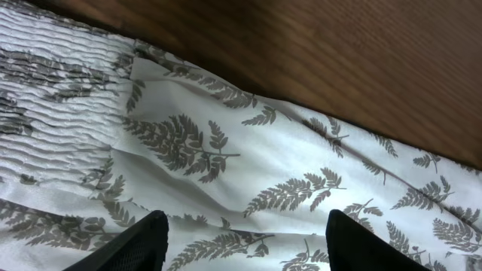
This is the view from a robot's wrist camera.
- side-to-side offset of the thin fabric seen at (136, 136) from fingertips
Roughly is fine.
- 8 cm to the left
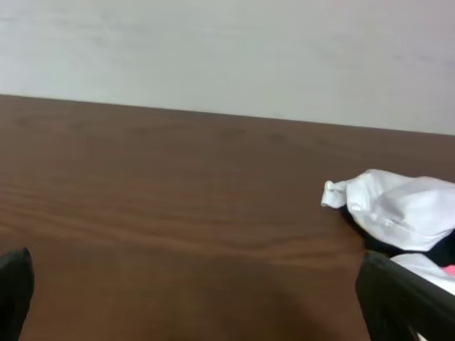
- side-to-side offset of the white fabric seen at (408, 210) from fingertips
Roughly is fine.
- 19 cm to the right
